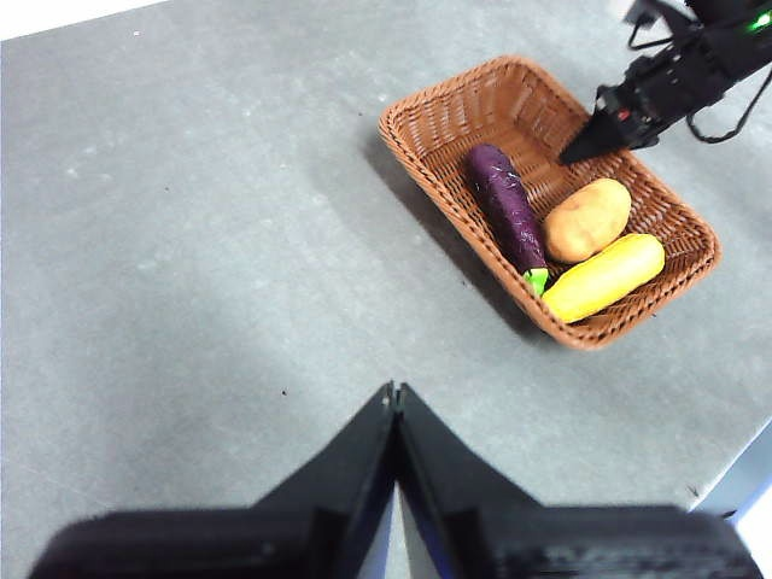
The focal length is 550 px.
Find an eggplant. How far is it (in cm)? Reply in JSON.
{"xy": [499, 192], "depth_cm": 50.8}
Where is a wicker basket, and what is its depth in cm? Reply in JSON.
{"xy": [504, 103], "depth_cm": 59.8}
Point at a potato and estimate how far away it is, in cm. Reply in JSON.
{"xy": [591, 217], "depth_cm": 47.9}
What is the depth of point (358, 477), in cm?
8.7
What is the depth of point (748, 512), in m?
0.43
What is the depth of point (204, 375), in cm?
42.9
